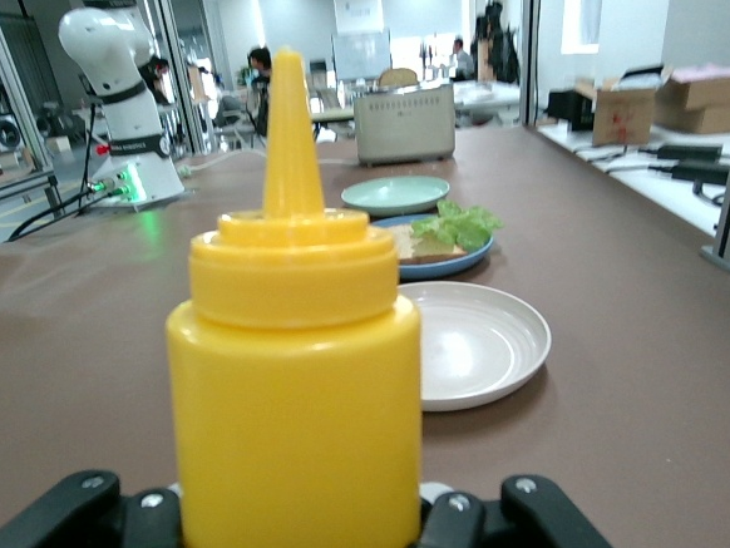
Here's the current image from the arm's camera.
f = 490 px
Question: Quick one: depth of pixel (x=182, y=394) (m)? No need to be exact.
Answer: 0.08 meters or so.

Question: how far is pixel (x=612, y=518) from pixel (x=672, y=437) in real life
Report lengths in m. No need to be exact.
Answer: That's roughly 0.09 meters.

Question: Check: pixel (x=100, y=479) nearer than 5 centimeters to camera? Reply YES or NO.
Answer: NO

